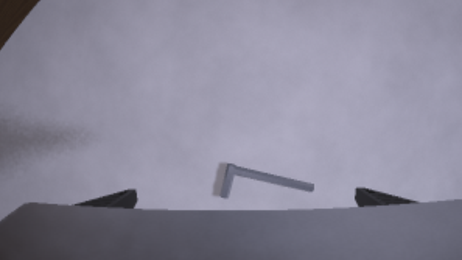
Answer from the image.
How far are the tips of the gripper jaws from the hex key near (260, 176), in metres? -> 0.142
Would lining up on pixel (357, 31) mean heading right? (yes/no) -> yes
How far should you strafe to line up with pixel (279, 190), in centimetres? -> right: 3.1
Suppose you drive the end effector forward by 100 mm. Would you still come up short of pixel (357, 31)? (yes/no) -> yes
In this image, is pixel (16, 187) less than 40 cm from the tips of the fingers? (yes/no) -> yes
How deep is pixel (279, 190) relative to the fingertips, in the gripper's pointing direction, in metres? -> 0.142
